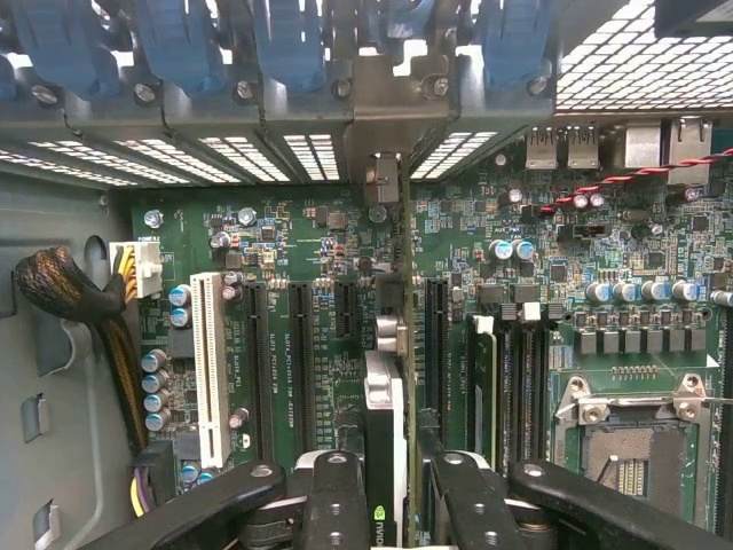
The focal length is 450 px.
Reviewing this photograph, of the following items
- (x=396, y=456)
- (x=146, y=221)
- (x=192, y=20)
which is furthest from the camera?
(x=146, y=221)

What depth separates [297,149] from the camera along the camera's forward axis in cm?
12.5

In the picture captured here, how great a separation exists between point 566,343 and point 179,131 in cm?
18.6

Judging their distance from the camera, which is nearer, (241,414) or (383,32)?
(383,32)

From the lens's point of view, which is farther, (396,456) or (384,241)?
(384,241)

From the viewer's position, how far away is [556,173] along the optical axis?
7.93 inches

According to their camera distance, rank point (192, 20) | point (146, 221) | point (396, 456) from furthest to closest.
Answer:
point (146, 221) > point (396, 456) > point (192, 20)

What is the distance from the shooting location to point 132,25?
8.6 centimetres

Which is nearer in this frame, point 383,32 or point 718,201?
point 383,32

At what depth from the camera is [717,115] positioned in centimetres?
17.2

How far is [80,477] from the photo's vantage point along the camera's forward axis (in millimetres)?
172

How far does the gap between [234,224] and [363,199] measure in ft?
0.194

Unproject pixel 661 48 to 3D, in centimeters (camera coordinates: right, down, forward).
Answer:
(7.5, -5.8, 11.2)

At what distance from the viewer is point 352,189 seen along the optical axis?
202mm

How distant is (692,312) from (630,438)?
0.067 metres

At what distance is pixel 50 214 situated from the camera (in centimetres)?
15.9

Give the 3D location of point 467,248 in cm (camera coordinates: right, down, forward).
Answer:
(4.7, -1.5, 20.6)

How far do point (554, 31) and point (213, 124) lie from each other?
0.071m

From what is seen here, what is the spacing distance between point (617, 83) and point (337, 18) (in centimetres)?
9.8

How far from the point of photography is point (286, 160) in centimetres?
14.1

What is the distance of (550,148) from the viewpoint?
7.36 inches

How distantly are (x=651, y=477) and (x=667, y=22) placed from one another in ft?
0.710

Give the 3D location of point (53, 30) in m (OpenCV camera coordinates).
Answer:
(-0.054, -0.043, 0.077)
